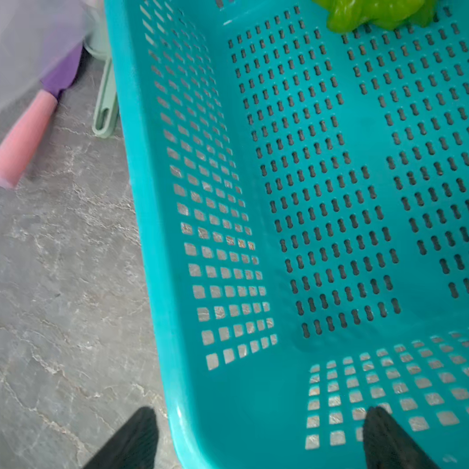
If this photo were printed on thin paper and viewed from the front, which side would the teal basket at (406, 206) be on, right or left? right
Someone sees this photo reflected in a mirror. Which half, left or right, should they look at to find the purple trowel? right
